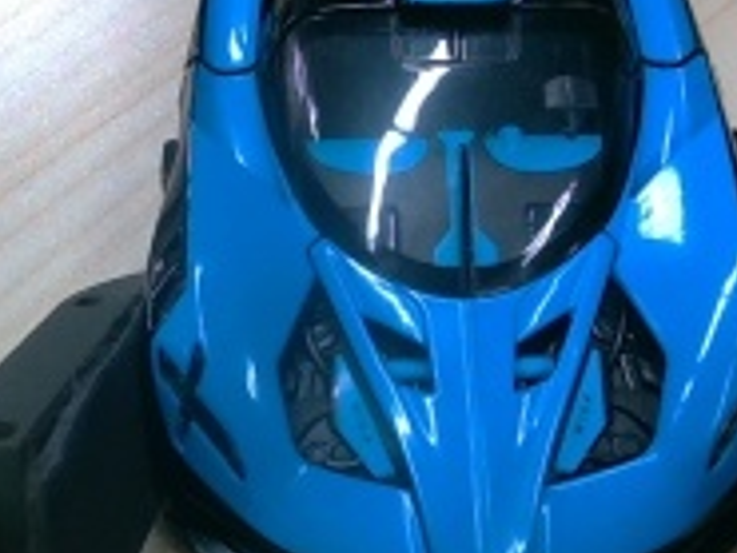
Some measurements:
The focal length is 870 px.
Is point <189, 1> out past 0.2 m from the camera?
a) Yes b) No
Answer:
b) No
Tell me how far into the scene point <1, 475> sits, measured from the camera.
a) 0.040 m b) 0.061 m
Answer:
b) 0.061 m
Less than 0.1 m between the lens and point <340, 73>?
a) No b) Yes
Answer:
b) Yes
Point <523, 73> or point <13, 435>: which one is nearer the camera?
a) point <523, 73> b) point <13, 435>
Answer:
b) point <13, 435>
